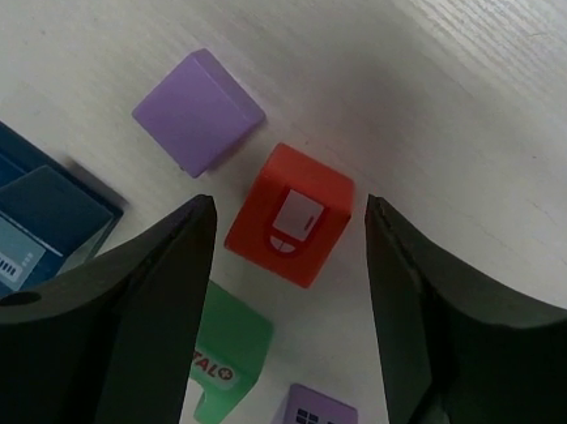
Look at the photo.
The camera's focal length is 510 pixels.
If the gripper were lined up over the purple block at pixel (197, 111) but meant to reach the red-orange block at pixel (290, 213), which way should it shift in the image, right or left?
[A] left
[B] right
B
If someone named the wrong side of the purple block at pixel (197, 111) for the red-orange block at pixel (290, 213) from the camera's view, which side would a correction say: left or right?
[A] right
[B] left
A
